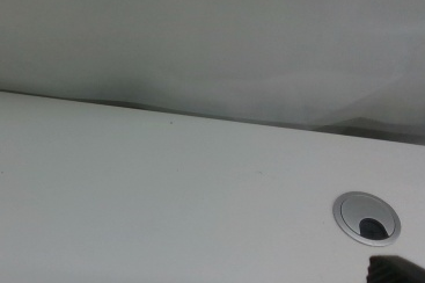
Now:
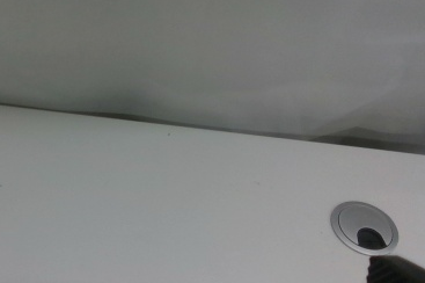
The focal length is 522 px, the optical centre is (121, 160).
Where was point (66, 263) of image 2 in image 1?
[67, 251]
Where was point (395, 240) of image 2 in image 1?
[397, 231]
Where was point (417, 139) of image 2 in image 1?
[420, 130]
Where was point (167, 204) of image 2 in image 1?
[169, 193]
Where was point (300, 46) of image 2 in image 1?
[305, 35]
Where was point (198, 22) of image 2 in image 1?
[202, 9]
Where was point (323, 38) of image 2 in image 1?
[329, 27]
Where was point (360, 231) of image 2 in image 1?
[362, 221]
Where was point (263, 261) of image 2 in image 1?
[265, 251]
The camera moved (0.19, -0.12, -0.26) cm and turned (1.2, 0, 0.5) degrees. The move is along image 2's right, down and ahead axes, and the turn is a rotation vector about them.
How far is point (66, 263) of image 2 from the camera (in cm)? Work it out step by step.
In image 1: (67, 251)
Lens distortion: small
With the camera's turn undone = (67, 251) rotated by (-1.2, 0, -0.5) degrees = (68, 263)
Parallax in x = 68 − 66 = 2 px, too small to triangulate
Depth by eye ≈ 39.9 cm
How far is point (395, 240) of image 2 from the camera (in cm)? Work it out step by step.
In image 1: (397, 231)
Lens distortion: small
With the camera's turn undone = (397, 231) rotated by (-1.2, 0, -0.5) degrees = (398, 240)
Parallax in x = 398 − 395 = 3 px, too small to triangulate
Depth by eye ≈ 43.3 cm
